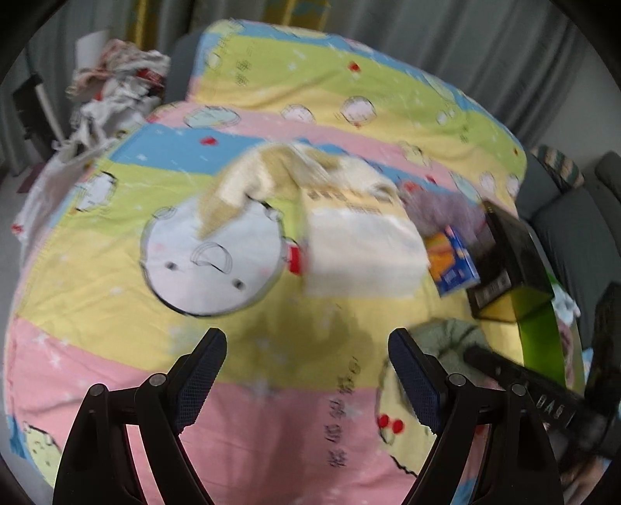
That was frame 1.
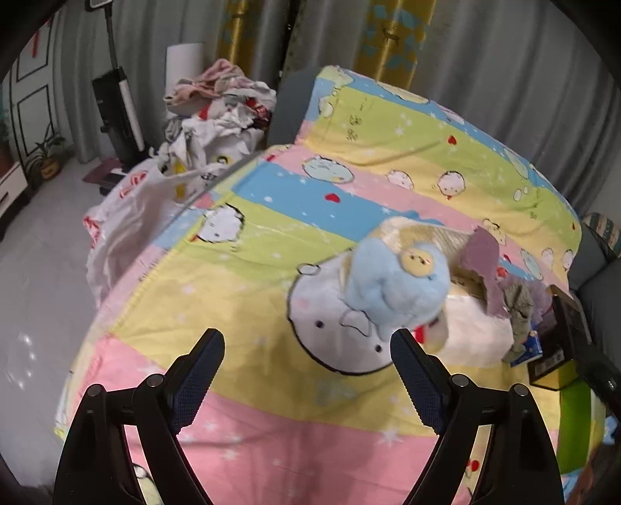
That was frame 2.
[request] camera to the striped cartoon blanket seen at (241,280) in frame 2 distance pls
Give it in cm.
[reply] It's about 24.3 cm away.
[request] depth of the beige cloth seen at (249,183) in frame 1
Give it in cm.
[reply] About 23.6 cm.
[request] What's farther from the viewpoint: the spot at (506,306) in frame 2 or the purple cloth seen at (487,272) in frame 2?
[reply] The spot at (506,306) in frame 2 lies farther out.
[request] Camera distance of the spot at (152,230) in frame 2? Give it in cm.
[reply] Roughly 42.4 cm from the viewpoint.
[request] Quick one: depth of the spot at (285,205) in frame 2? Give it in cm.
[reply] It's roughly 33.4 cm from the lens.
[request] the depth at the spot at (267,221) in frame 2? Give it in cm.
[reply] Around 30.7 cm.
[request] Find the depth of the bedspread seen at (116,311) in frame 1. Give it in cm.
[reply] 15.7 cm or so.
